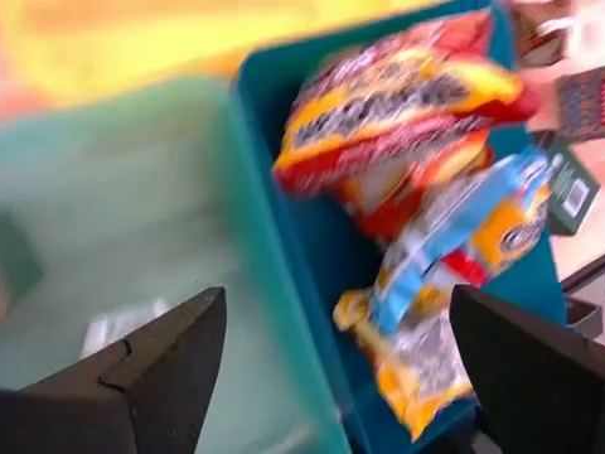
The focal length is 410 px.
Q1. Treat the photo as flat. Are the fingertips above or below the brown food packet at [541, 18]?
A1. below

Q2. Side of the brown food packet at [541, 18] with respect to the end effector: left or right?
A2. right

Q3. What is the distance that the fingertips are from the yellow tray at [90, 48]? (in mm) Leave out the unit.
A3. 209

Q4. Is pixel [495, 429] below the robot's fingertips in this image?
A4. yes

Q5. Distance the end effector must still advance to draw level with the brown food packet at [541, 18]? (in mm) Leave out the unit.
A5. 268

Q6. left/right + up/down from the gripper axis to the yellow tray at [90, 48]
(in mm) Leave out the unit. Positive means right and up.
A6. [-128, +74]

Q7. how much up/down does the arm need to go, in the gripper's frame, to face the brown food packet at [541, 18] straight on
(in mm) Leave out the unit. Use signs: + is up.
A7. +105

